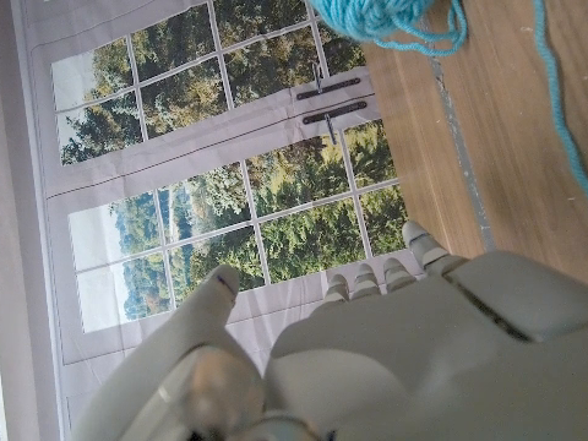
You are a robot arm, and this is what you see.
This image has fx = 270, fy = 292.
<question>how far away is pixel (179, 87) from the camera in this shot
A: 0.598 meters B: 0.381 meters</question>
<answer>A</answer>
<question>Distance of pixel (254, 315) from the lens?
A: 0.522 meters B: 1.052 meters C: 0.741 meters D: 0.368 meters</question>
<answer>A</answer>
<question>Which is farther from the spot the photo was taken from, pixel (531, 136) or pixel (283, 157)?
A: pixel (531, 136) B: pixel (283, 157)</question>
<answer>B</answer>
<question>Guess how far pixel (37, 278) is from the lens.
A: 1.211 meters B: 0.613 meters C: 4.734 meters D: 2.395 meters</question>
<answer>B</answer>
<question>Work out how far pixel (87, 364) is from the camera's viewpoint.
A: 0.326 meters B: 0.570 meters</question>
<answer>B</answer>
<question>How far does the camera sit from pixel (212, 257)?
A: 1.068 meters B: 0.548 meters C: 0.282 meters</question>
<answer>B</answer>
